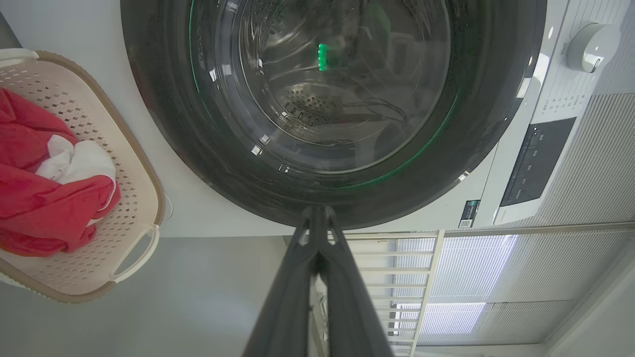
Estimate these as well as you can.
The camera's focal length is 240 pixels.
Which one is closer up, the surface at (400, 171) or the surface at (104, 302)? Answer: The surface at (400, 171)
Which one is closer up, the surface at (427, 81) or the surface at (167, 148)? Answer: The surface at (427, 81)
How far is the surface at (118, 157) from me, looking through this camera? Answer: Approx. 0.408 m
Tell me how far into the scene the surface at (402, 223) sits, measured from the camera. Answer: Approx. 0.431 m
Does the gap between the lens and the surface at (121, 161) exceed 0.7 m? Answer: No
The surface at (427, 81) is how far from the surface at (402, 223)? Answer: Approx. 0.235 m
